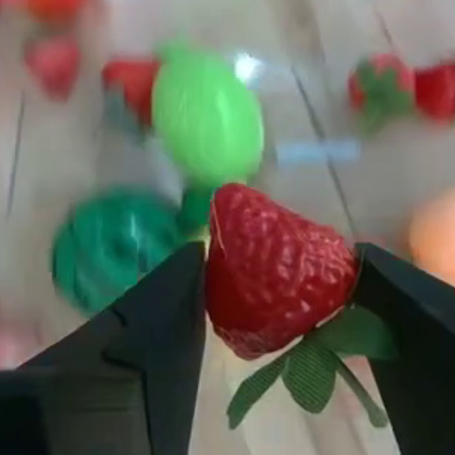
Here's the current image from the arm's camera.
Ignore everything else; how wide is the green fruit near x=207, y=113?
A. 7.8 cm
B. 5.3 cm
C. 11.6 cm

B

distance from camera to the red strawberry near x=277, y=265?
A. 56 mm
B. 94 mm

B

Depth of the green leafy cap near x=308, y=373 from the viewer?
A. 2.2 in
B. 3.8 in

B

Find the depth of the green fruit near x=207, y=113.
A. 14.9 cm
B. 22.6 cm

B

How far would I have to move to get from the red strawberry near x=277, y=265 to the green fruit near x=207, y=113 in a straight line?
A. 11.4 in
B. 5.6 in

B

